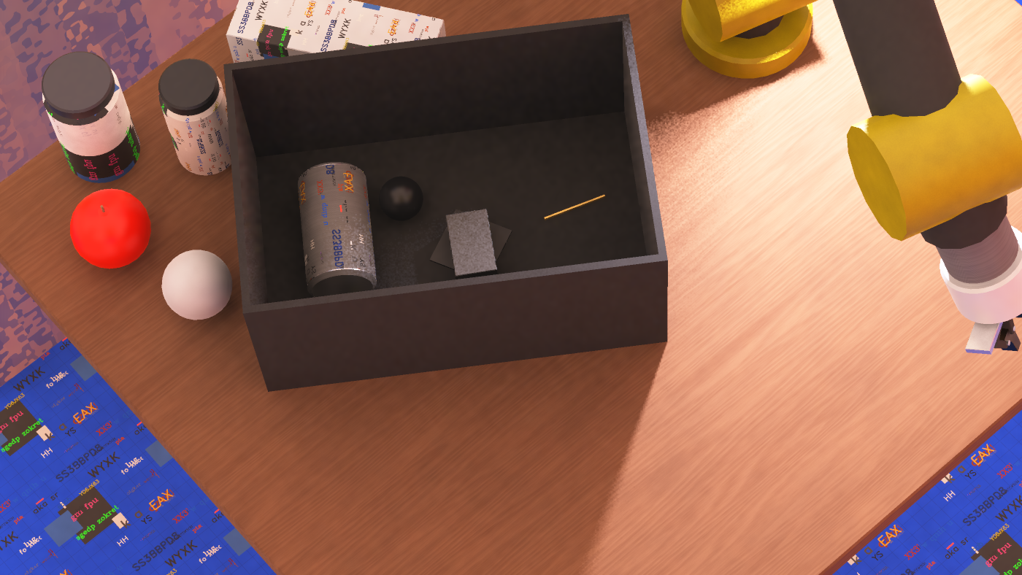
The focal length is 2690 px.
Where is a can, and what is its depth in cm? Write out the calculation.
Location: (336, 230)
Edge pixels: (302, 231), (370, 224)
Size in the image = sqrt((370 - 302)^2 + (231 - 224)^2) = 68 px
Real size: about 6.4 cm
Depth = focal length * real size / size in the image = 2690 * 6.4 / 68 = 253.2 cm
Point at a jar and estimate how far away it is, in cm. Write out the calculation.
Location: (90, 117)
Edge pixels: (55, 131), (125, 102)
Size in the image = sqrt((125 - 55)^2 + (131 - 102)^2) = 76 px
Real size: about 7.2 cm
Depth = focal length * real size / size in the image = 2690 * 7.2 / 76 = 254.8 cm
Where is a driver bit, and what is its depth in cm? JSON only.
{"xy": [574, 207], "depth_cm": 259.9}
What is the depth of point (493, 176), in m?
2.622
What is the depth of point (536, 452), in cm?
249.3
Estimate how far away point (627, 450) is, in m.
2.490
